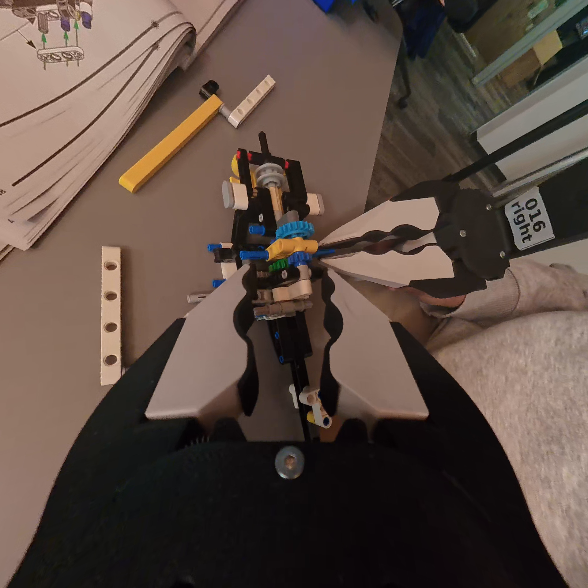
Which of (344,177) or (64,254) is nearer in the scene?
(64,254)

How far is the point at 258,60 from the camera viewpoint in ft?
0.724

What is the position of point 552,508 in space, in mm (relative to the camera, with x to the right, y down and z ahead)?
(161, 134, 154)

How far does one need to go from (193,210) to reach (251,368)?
0.430ft

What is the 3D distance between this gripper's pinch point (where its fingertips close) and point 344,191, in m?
0.141

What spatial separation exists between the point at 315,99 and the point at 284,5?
103 mm

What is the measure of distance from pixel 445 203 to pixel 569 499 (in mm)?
207

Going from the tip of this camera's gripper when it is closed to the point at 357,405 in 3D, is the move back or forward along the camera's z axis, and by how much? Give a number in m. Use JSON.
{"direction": "back", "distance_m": 0.085}

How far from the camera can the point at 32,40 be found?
12.6 centimetres

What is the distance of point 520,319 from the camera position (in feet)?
0.776

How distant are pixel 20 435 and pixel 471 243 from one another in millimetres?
283

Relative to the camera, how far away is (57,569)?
39 millimetres

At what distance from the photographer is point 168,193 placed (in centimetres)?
15.8

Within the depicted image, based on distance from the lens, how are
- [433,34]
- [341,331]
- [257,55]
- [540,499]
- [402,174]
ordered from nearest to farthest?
[341,331]
[540,499]
[257,55]
[402,174]
[433,34]

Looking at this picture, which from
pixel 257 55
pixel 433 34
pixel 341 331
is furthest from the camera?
pixel 433 34

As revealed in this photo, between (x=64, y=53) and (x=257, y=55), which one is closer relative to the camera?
(x=64, y=53)

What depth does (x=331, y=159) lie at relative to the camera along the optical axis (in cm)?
24.8

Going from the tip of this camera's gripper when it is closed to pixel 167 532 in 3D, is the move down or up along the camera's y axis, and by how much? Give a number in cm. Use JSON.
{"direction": "down", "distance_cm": 5.4}

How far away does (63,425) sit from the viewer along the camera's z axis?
11.4 centimetres

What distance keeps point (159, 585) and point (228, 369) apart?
0.141ft

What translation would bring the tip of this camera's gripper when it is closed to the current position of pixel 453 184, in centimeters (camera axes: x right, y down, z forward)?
(12.5, -7.2, 4.2)

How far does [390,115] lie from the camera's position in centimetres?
174.5

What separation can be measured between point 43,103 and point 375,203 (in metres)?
1.542

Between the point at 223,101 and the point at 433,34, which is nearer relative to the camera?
the point at 223,101

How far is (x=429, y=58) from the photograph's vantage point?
2334mm

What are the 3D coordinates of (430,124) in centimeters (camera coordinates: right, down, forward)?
(113.7, -141.8, 206.0)

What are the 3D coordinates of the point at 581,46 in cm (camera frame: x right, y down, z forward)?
(305.2, -262.9, 262.0)
